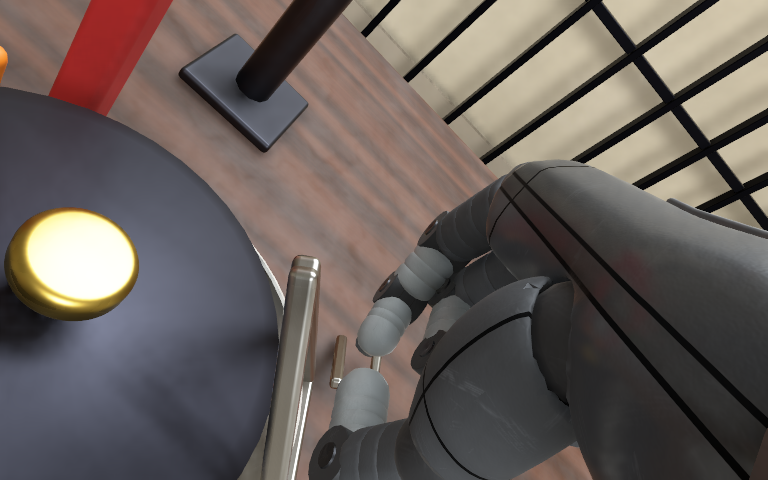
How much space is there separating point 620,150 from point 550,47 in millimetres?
438

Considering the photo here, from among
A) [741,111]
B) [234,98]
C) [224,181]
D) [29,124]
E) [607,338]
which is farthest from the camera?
[741,111]

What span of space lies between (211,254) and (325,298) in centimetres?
23.2

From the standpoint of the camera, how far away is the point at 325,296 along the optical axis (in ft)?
1.52

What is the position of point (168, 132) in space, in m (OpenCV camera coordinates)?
(-0.174, -0.087, 0.432)

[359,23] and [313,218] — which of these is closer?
[313,218]

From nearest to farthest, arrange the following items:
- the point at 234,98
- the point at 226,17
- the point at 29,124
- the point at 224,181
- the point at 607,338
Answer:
the point at 607,338
the point at 29,124
the point at 224,181
the point at 234,98
the point at 226,17

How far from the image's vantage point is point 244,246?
254mm

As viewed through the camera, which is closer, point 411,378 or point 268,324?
point 268,324

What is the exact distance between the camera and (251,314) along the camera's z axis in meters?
0.24

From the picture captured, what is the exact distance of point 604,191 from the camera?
0.09 m

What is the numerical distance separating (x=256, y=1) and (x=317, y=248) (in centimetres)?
31.1

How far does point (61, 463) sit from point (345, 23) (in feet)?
2.17

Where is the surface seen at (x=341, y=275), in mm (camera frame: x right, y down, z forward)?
(-39, 32, 488)

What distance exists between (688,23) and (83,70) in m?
1.74

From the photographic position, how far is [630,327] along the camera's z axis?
0.202ft

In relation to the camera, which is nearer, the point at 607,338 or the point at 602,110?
the point at 607,338

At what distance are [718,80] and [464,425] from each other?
5.830 feet

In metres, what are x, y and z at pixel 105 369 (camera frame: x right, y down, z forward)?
(-0.095, 0.044, 0.182)

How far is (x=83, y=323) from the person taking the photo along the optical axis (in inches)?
7.21

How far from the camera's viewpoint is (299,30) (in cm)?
44.4

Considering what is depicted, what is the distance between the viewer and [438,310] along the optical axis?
0.472ft

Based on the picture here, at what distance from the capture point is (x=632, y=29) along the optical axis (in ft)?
5.27
